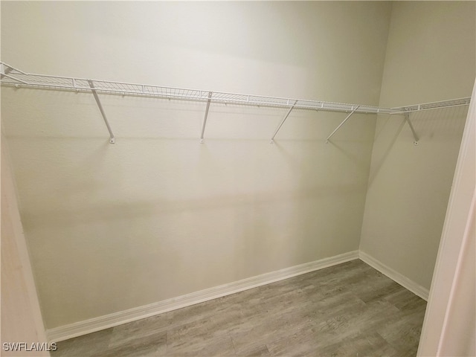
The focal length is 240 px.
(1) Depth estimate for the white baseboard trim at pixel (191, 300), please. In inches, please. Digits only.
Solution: 62.7
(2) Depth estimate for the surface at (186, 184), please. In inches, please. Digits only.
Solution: 56.8
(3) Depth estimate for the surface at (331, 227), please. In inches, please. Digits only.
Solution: 77.3
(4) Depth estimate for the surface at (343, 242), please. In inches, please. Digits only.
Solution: 81.1
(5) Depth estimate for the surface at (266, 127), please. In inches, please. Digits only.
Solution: 61.5
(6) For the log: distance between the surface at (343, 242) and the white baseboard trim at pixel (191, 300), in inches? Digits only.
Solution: 52.8
